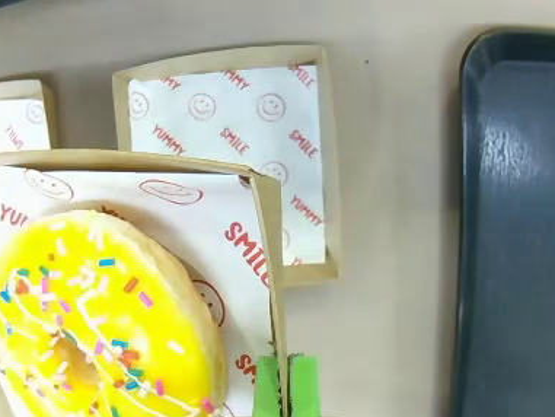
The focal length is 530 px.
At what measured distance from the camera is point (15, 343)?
152mm

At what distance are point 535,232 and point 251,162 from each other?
0.647ft

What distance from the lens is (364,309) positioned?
360 mm

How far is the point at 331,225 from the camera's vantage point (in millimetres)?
347

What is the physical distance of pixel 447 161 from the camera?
33.0 centimetres

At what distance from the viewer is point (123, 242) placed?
136 millimetres

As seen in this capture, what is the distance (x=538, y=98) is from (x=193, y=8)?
0.756 feet

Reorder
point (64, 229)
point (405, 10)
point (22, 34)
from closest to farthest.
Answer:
point (64, 229) → point (405, 10) → point (22, 34)

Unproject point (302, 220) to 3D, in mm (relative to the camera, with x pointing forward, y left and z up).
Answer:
(348, -16, -8)

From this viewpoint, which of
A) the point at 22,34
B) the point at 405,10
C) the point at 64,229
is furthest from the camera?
the point at 22,34

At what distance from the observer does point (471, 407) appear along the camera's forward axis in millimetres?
362

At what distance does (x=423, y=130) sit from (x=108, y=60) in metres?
0.21

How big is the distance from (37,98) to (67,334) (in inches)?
10.11

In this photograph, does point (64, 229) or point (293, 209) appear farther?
point (293, 209)

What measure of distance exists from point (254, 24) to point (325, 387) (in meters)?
0.26

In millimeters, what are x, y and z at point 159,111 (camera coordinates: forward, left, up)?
(341, 78, 65)

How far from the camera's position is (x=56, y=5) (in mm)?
331

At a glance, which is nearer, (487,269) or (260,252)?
(260,252)

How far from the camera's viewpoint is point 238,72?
13.02 inches

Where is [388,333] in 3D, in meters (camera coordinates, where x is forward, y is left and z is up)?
(0.362, -0.079, -0.088)

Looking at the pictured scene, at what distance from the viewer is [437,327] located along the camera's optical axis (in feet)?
1.17

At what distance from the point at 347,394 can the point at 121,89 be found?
272 mm
